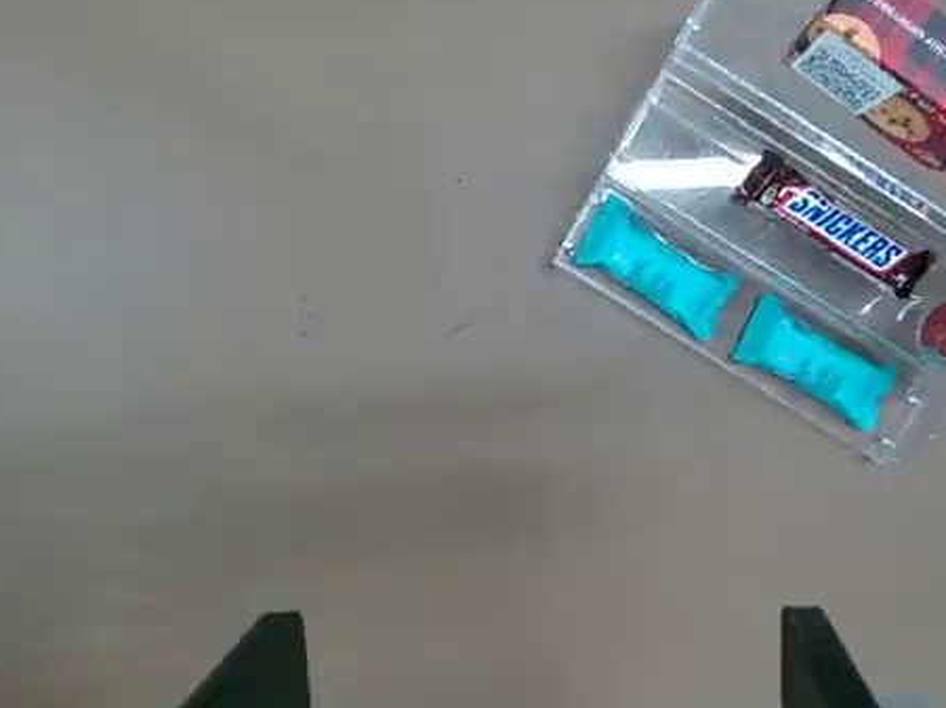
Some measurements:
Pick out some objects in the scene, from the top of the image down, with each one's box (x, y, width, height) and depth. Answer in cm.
1. snickers candy bar: [734, 149, 201, 149]; 54.6 cm
2. turquoise wrapped snack: [574, 193, 166, 147]; 60.5 cm
3. turquoise wrapped snack: [732, 294, 164, 137]; 61.5 cm

